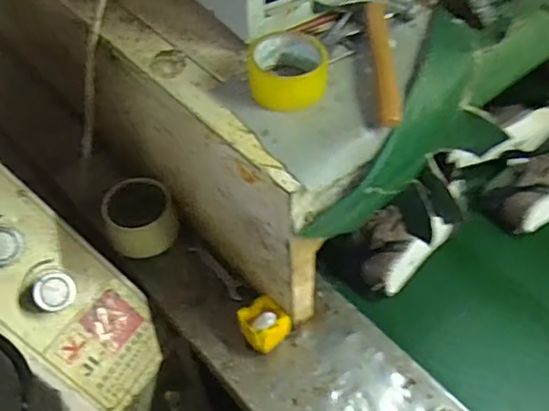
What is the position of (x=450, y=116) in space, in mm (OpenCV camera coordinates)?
(230, -116, 707)

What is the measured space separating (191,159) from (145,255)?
23.1cm

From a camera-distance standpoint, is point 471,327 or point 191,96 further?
point 471,327

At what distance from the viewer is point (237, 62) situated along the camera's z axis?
2.297 feet

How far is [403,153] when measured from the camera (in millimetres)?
678

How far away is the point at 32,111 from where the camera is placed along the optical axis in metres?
1.198

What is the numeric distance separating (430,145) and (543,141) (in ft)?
1.675

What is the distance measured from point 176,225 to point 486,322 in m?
0.555

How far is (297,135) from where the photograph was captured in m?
0.635

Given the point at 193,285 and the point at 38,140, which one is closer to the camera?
the point at 193,285

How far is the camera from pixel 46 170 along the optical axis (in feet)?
3.484

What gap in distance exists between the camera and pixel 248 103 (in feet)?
2.174

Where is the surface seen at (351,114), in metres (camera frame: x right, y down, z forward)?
(0.092, -0.109, 0.649)

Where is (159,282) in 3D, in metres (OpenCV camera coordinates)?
(-0.191, 0.128, 0.904)

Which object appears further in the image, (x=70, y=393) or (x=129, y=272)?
(x=129, y=272)

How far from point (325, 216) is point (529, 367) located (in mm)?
488

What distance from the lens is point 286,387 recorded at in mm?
796

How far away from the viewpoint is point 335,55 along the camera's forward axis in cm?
71.4

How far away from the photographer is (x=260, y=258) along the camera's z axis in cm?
76.0

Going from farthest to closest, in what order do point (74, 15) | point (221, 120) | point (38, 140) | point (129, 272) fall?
point (38, 140) > point (129, 272) > point (74, 15) > point (221, 120)

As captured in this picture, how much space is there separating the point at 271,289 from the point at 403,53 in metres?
0.381

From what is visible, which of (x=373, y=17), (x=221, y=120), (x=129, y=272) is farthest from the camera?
(x=129, y=272)

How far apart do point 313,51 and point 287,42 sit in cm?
3.4
